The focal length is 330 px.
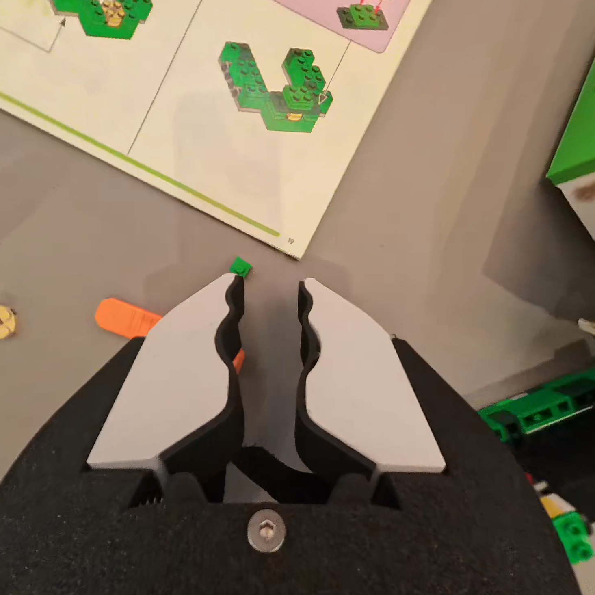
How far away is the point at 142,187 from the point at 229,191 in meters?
0.04

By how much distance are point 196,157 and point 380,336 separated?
0.399 ft

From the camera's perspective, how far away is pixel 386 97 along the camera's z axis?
0.16 m

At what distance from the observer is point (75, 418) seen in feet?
0.21

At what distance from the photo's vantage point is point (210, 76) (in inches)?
6.09

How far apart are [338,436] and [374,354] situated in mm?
29

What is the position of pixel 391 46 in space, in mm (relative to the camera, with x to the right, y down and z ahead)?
(43, -118, 162)

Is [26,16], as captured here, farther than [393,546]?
Yes

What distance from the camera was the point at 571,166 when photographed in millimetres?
154

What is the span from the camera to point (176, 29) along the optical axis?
0.500ft

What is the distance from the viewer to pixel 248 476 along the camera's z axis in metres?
0.16

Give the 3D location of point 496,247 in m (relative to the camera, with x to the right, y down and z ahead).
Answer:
(0.096, -0.024, 0.170)

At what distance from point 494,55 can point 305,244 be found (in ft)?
0.42

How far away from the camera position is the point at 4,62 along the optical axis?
14.5cm

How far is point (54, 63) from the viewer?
0.483 feet

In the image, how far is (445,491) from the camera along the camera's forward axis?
6.0 cm

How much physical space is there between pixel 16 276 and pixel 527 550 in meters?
0.20

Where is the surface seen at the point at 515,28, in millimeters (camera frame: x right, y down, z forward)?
(102, -127, 168)

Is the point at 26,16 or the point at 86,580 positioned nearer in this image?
the point at 86,580

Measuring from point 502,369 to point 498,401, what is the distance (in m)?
0.02
